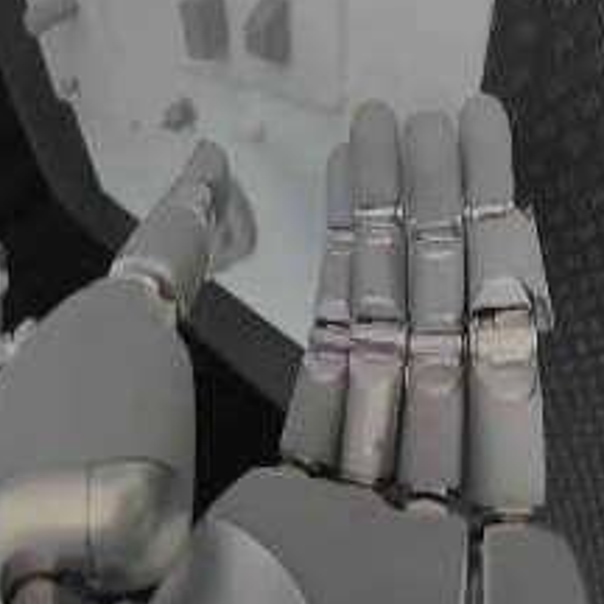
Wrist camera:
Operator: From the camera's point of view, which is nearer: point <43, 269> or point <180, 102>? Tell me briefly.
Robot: The nearer one is point <180, 102>.
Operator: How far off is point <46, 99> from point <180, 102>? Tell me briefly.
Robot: Best guess: 13.7 inches.
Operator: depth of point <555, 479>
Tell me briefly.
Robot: That's 7.5 inches.
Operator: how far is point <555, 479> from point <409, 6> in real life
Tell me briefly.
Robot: Roughly 8.4 inches in a straight line.
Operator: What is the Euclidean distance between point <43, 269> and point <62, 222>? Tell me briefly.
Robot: I'd say 8.7 inches.
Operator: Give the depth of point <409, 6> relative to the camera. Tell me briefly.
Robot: It's 4.4 inches away.
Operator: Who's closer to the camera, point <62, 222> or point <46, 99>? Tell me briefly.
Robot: Point <46, 99> is the nearer one.
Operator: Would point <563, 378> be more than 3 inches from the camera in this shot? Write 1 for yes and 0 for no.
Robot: 1
